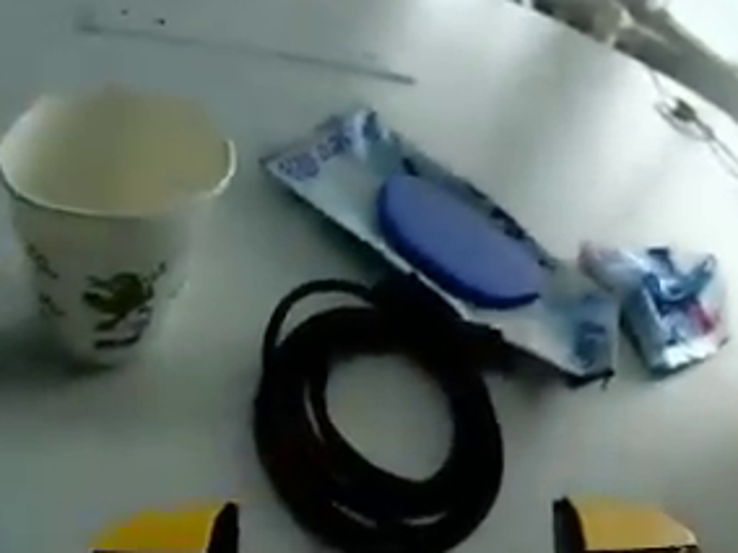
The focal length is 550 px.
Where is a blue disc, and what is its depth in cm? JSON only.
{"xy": [463, 229], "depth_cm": 31.8}
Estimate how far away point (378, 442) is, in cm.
21.0
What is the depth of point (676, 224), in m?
0.53
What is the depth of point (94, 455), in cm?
15.9
